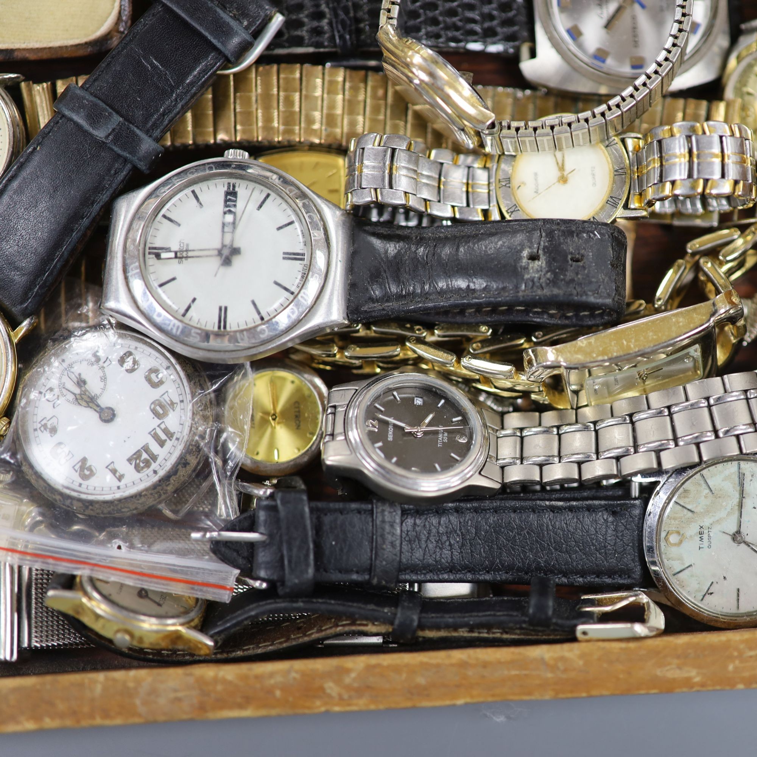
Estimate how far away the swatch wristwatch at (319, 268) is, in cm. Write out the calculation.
Opposite edges: (108, 255), (626, 255)
Physical size ≈ 9.4 cm
Size in the image = 626 - 108 = 518 px
Focal length ≈ 2130 px
Depth = focal length × physical size / size in the image = 2130 × 9.4 / 518 = 38.7 cm
